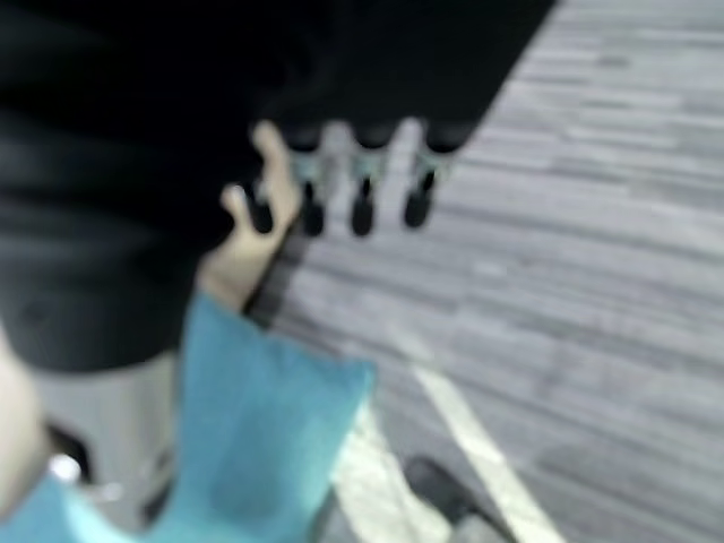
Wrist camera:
Camera-wise, the point at (248, 269) or the point at (548, 460), which is closer? point at (548, 460)
What is the depth value of the point at (363, 69)? Measure in inches. A rough figure will do. 3
How far off is the point at (635, 35) from whoever took this picture? Measure in inches. A rough figure will do. 28
dist the point at (250, 447) to the point at (635, 35)? Measure in inches. A rough figure will do. 41
Which would the camera see as farther away: the point at (341, 289) or the point at (250, 447)? point at (341, 289)
the point at (275, 445) further than 43 in from cam
Reply YES or NO. NO
